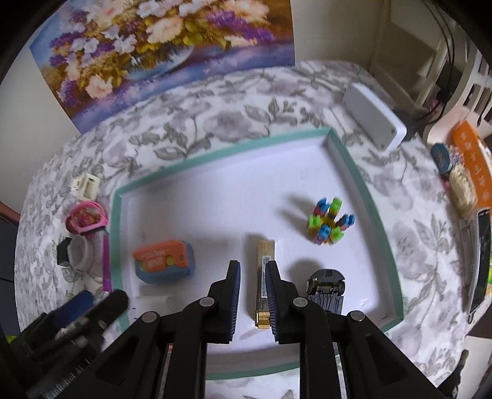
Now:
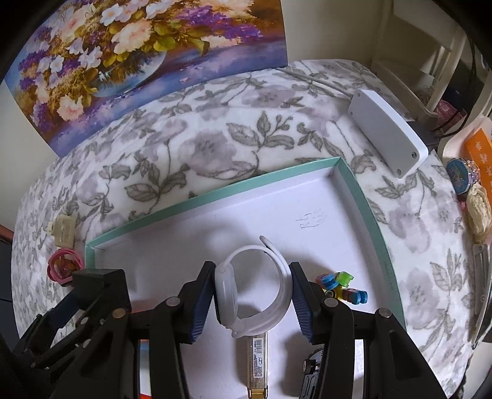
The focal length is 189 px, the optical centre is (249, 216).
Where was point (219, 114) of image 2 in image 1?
[237, 99]
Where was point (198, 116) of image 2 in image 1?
[220, 99]
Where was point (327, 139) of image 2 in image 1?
[323, 120]
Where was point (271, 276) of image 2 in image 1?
[276, 213]
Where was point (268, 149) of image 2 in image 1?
[277, 125]
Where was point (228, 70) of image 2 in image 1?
[245, 66]
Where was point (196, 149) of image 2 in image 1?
[219, 122]
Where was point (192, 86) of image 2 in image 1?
[213, 76]
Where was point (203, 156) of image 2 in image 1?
[224, 128]
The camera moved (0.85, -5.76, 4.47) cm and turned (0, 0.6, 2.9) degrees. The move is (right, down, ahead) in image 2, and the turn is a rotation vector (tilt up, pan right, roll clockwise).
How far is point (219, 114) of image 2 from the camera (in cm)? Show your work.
Same point in image 1: (237, 99)
Lens distortion: too large to triangulate
Depth ≈ 22.2 cm
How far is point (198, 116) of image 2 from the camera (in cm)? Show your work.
Same point in image 1: (220, 99)
Lens distortion: too large to triangulate
Depth ≈ 22.8 cm
